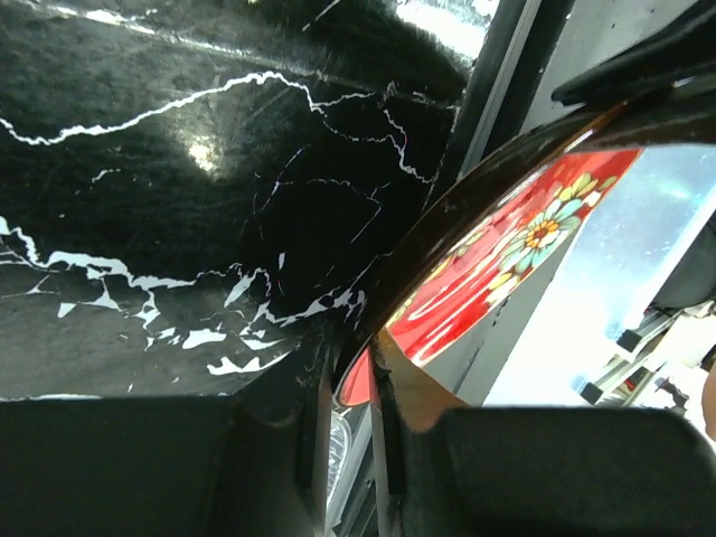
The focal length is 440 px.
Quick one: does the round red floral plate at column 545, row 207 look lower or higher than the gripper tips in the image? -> higher
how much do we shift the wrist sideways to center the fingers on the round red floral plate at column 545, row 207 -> right 0.086m
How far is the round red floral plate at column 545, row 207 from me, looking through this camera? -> 0.197m
